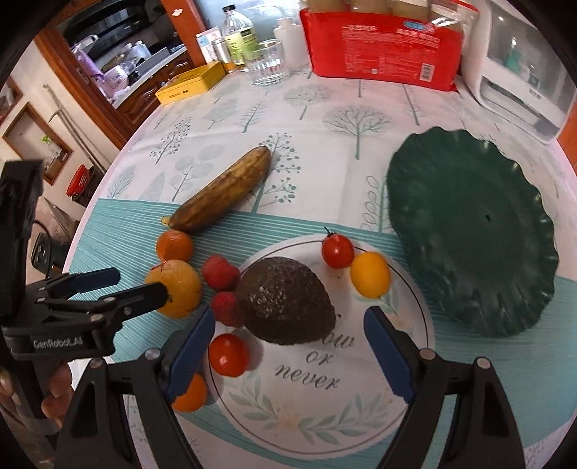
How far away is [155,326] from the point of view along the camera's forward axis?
199 millimetres

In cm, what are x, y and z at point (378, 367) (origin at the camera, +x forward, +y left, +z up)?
(14.8, -7.1, -9.6)

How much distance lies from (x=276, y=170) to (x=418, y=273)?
186 millimetres

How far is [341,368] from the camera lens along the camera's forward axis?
154 mm

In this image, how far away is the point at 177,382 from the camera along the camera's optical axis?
0.066 metres

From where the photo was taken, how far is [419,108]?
0.821 ft

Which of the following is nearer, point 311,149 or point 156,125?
point 311,149

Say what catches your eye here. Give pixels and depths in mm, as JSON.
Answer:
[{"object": "yellow cherry tomato", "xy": [370, 275], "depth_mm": 153}, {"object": "white plate", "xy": [374, 373], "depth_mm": 147}, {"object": "red cherry tomato", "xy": [228, 354], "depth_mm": 151}, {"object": "dark green scalloped dish", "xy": [468, 231], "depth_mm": 163}, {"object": "dark avocado", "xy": [285, 305], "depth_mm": 135}]

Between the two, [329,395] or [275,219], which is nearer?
[329,395]

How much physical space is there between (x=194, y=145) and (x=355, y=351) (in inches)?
14.11

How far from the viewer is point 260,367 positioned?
166 millimetres

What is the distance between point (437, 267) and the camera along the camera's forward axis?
0.500ft

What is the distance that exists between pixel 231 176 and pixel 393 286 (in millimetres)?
187

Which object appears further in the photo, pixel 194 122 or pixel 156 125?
pixel 156 125

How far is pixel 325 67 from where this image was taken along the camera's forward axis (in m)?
0.300

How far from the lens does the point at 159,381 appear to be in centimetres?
6.0

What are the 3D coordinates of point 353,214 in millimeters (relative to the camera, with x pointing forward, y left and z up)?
(204, -61, 33)

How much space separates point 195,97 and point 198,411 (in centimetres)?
58.8
